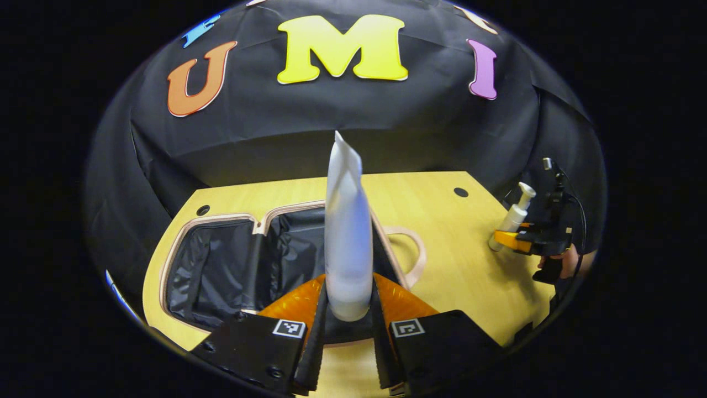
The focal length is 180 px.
At which pixel can you see the wooden worktop, and how far away, in centimeters?

column 442, row 221, 40.0 centimeters

Which is more close to camera, the surface at column 421, row 286 or the surface at column 246, row 288?

surface at column 246, row 288

Please tell me the depth of the suitcase located at column 221, row 265 as seen from the camera. I need it in centimeters. Number only.

23.0

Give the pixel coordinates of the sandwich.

Not found.

Point to a white tube, then give the depth in centimeters.

column 347, row 232, 9.2 centimeters

